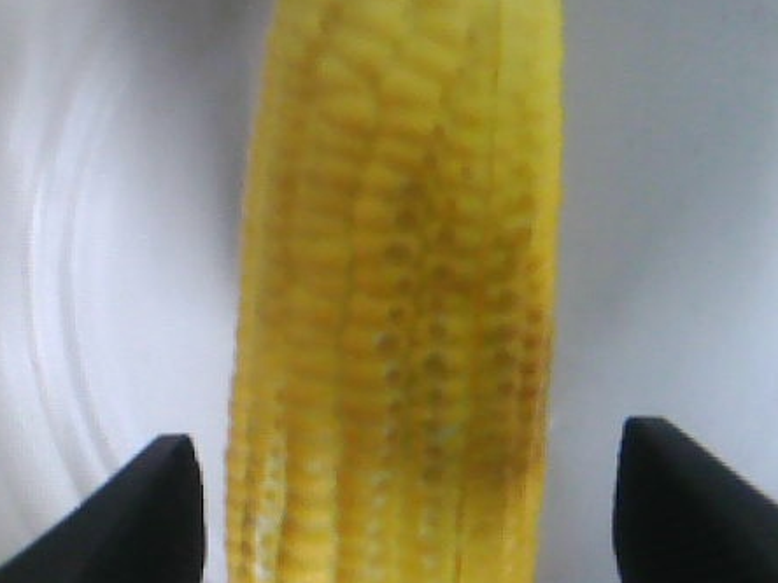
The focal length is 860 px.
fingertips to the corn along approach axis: 7 millimetres.
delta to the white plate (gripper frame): 65 millimetres to the right, 21 millimetres up and 42 millimetres forward.
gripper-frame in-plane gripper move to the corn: 1 millimetre to the left and 40 millimetres up.
